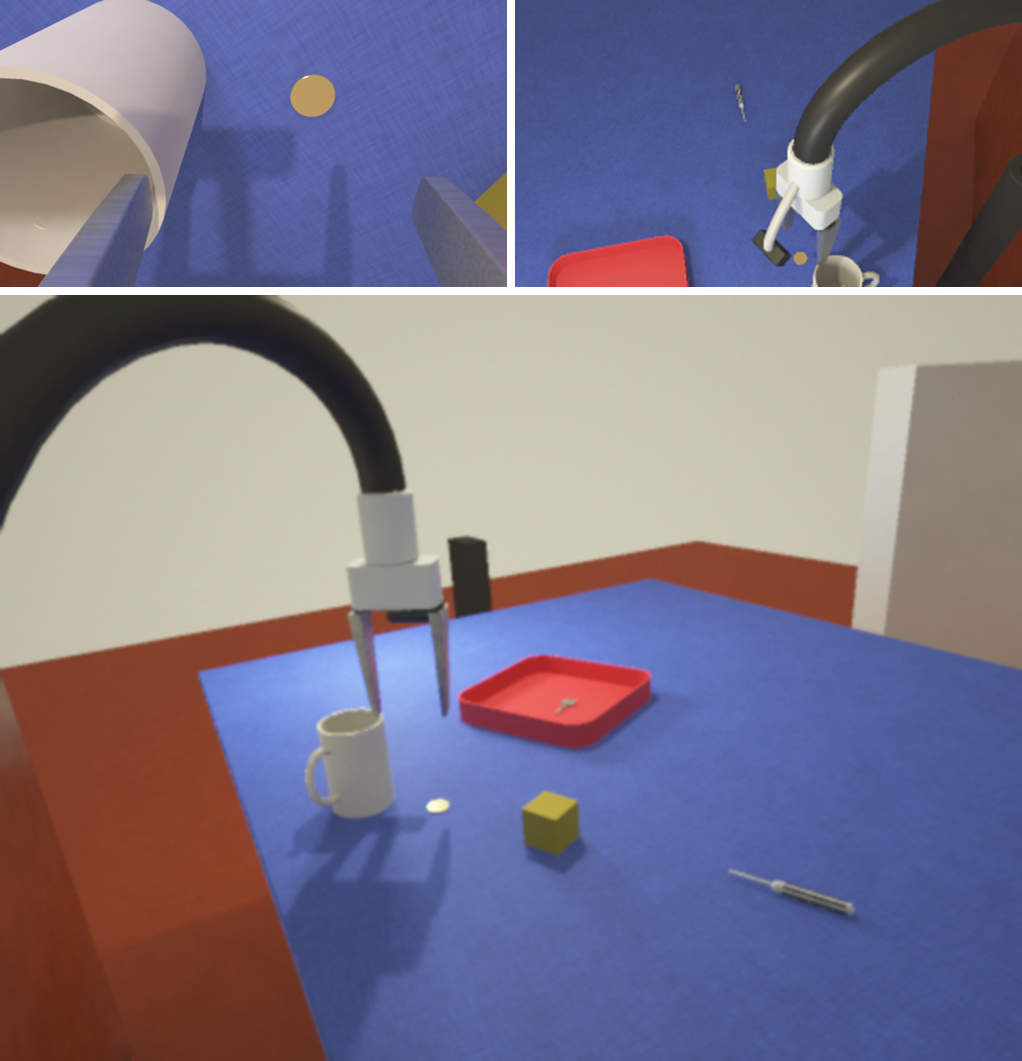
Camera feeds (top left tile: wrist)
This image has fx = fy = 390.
Report the depth value at the coin seen at [312, 95]. I need it in millimeters. Answer in JSON.
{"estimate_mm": 214}
In this photo, does the mug seen at [78, 139] lie less than 90 millimetres from the point the shot was taken from? Answer in JSON.
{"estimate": false}
Is the point at [336, 96] out past 100 millimetres from the camera? Answer in JSON.
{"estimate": true}
I'm checking: the point at [117, 44] further than 99 millimetres from the camera? Answer in JSON.
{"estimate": true}
Work out how far the point at [353, 21] is from the camera's viewpoint. I need it in millimeters. Answer in JSON.
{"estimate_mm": 196}
Checking: how far is the point at [20, 64] from my camera right now? I need it in millimeters. Answer in JSON.
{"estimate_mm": 101}
what depth is the point at [117, 126] at
I need it in millimeters. Answer in JSON.
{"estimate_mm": 222}
What is the depth value of the point at [37, 8]? I need it in millimeters. Answer in JSON.
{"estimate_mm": 194}
